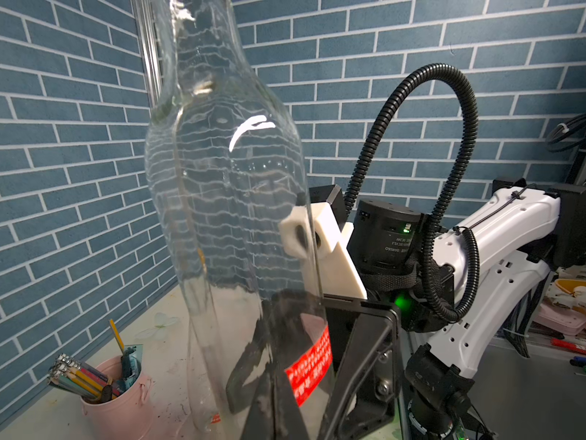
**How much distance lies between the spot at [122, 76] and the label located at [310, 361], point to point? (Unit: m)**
0.802 m

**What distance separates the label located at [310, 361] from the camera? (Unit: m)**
0.108 m

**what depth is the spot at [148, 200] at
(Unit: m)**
0.746 m

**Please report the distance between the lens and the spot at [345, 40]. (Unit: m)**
0.587 m

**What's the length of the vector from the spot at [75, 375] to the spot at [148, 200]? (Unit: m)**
0.518 m

